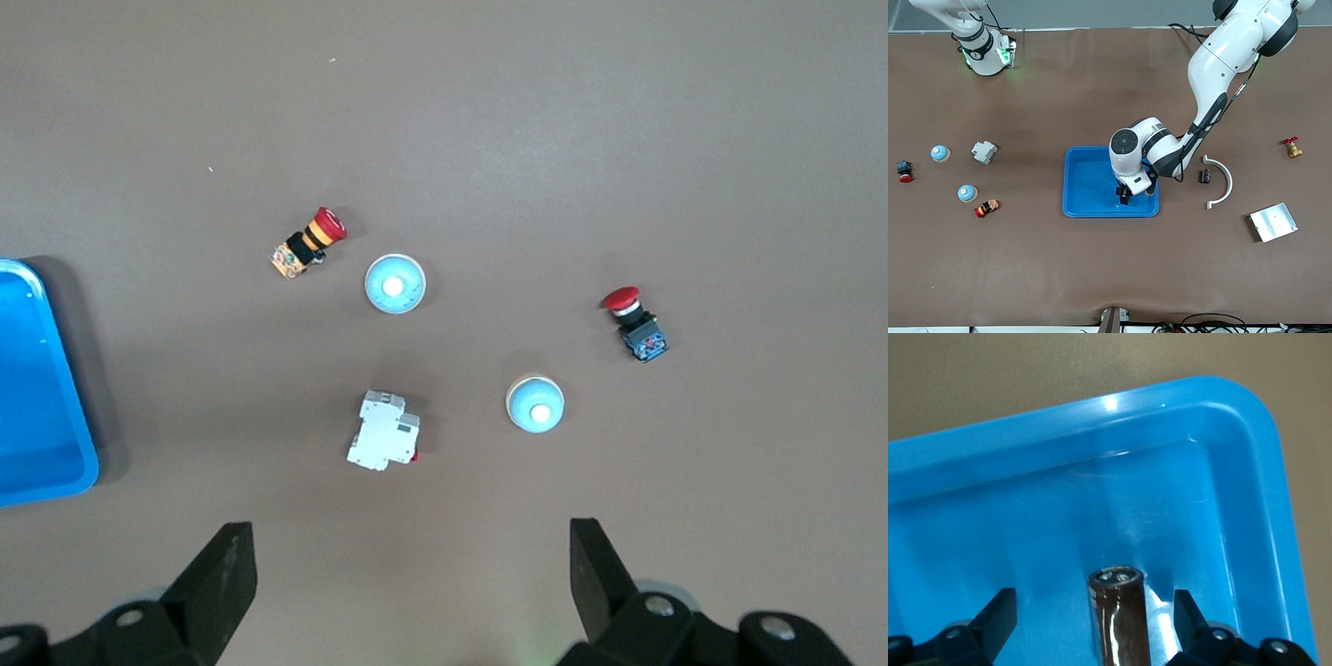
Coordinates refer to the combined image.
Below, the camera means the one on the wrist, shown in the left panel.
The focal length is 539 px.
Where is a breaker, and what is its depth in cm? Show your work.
Position in the image: (383, 430)
Opposite edges: (377, 470), (397, 396)
Span in the image = √((397 − 377)² + (470 − 396)²) = 77 px
True span ≈ 8.3 cm
Distance = focal length × true span / span in the image = 539 × 8.3 / 77 = 58.1 cm
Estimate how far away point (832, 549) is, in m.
0.655
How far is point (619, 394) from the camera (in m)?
0.611
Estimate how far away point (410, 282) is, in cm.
55.6
